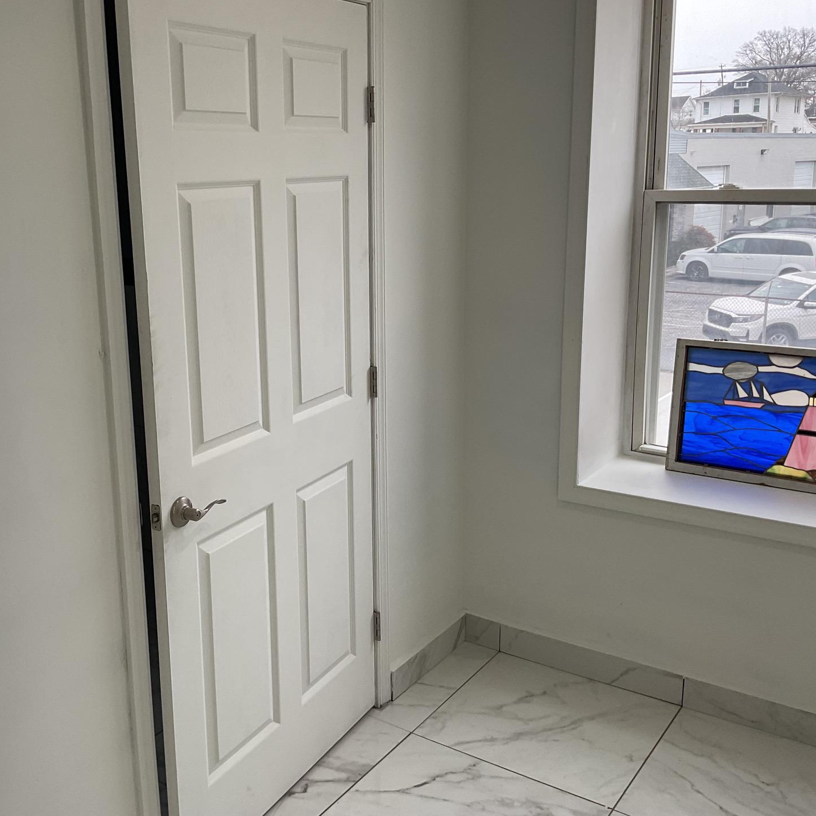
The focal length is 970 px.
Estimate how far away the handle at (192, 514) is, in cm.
211.3
